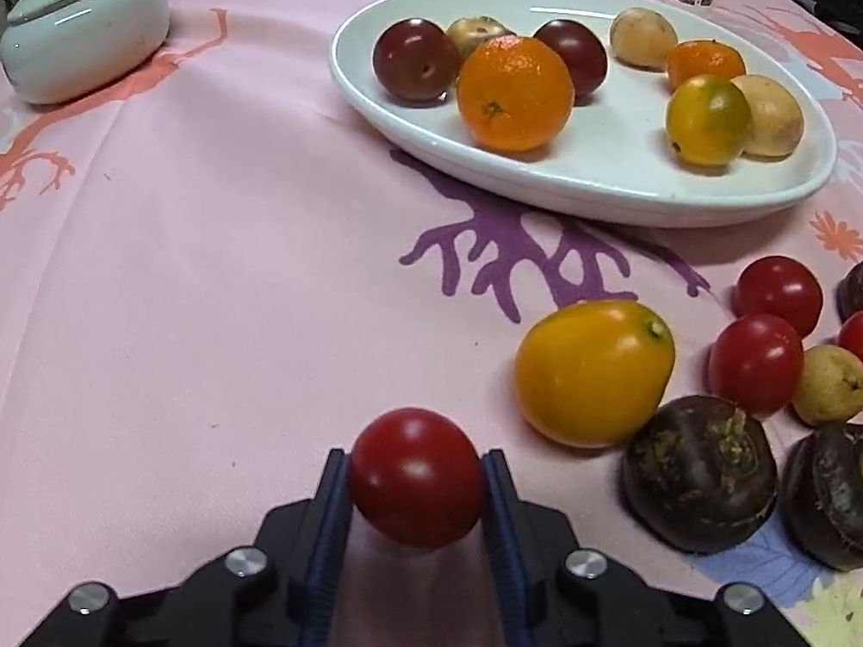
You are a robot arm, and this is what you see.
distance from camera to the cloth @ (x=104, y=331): 0.160 m
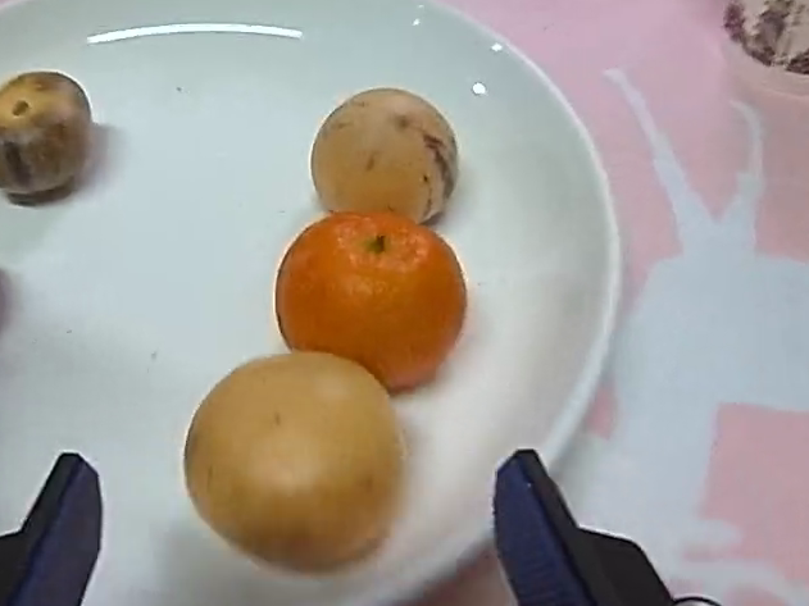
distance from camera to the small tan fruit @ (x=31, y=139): 0.223 m
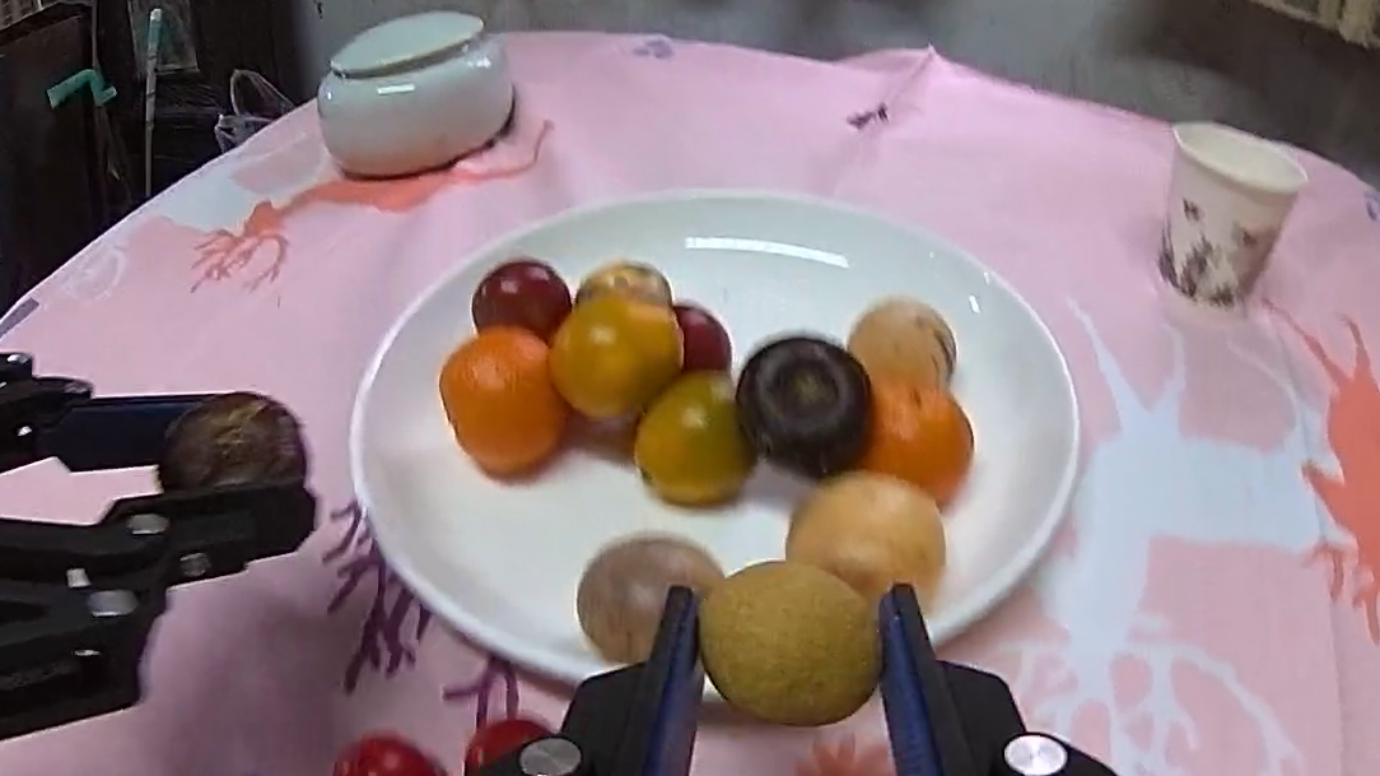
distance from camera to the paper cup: 0.302 m
